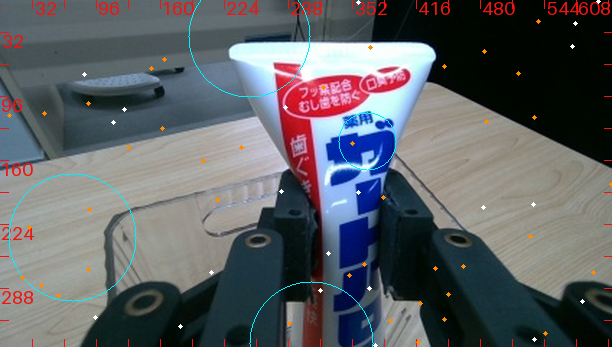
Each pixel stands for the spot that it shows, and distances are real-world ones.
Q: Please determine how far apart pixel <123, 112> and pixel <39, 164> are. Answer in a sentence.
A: The direct distance between pixel <123, 112> and pixel <39, 164> works out to 1.502 m.
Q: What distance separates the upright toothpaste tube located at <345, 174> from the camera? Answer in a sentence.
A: The depth at the upright toothpaste tube located at <345, 174> is 0.084 m.
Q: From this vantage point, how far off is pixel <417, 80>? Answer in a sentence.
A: The distance between the lens and pixel <417, 80> is 0.085 m.
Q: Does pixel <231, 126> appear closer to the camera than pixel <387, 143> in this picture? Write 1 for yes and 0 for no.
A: 0
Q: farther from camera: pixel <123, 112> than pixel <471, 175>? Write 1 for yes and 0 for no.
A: 1
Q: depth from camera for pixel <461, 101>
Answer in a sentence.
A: The depth at pixel <461, 101> is 0.455 m.
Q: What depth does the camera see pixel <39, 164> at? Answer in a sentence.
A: From where the picture was taken, pixel <39, 164> is about 0.295 m away.
